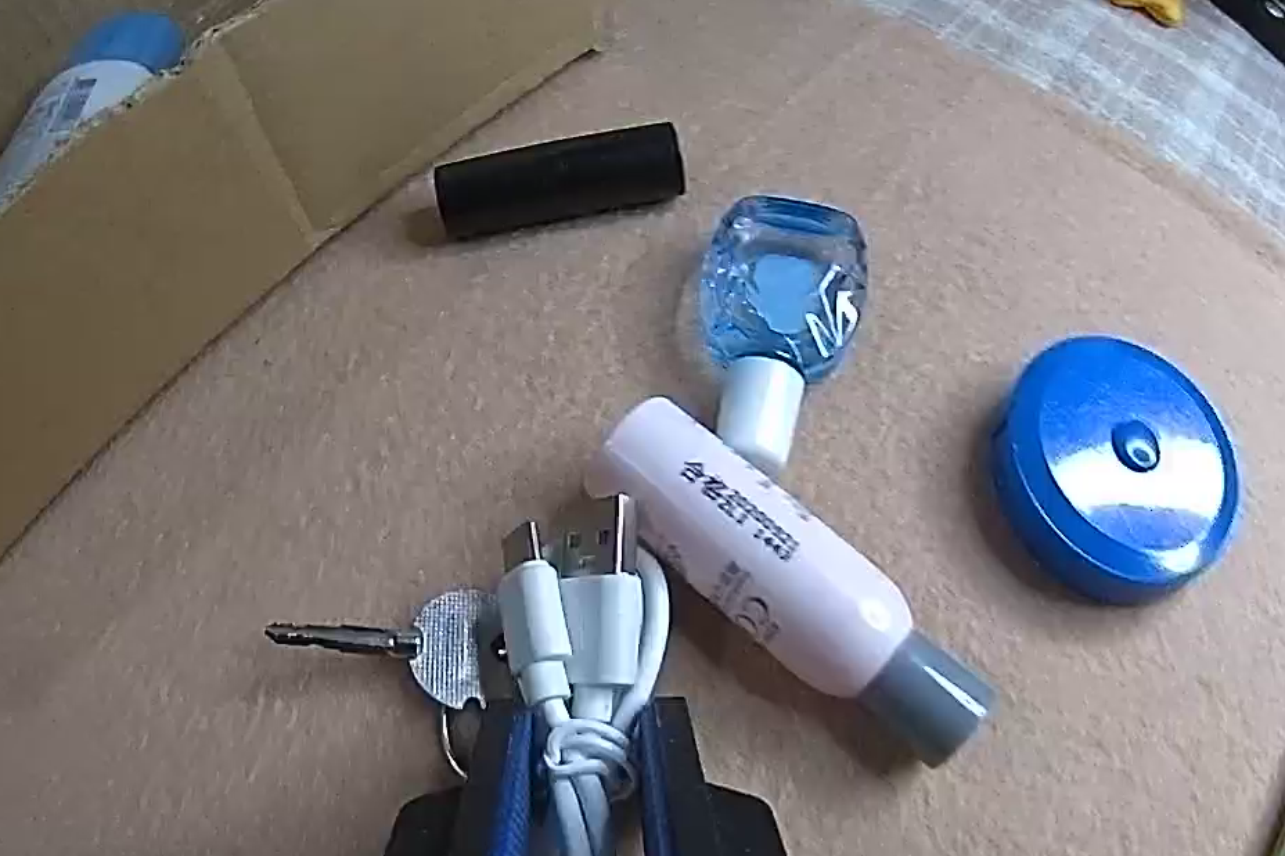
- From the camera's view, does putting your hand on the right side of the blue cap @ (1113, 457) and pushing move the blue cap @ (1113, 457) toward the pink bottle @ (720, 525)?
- Yes.
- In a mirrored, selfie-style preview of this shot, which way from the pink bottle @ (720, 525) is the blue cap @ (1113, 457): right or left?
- Left.
